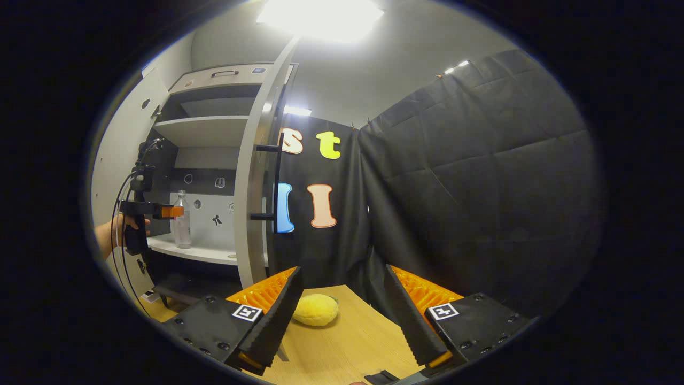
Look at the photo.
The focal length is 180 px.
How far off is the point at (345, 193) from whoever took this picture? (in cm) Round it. 114cm.
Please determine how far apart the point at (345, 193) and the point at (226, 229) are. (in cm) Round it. 77cm.
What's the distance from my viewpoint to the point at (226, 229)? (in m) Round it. 0.62m.
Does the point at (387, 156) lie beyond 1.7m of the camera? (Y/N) N.
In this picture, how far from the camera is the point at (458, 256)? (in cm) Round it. 58cm.
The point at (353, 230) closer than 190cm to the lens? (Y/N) Y.
